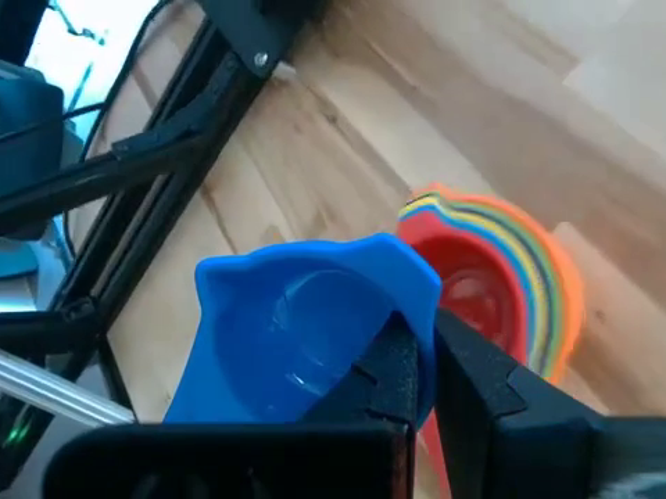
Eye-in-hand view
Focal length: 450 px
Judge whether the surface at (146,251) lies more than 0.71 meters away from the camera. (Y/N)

N

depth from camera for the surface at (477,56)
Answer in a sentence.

The estimated depth of the surface at (477,56) from the camera is 0.227 meters.

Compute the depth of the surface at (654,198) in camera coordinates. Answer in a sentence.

The surface at (654,198) lies at roughly 0.172 meters from the camera.

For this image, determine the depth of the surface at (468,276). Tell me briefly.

The depth at the surface at (468,276) is 0.162 meters.

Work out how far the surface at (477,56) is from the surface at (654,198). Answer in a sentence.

The surface at (477,56) and the surface at (654,198) are 0.113 meters apart.

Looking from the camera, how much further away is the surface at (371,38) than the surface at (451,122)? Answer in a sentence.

Seen from the camera, the surface at (371,38) lies further off than the surface at (451,122) by about 0.038 meters.

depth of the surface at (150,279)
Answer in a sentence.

From where the picture was taken, the surface at (150,279) is about 0.409 meters away.

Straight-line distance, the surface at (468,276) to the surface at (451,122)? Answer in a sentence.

As the crow flies, the surface at (468,276) to the surface at (451,122) is 0.107 meters.

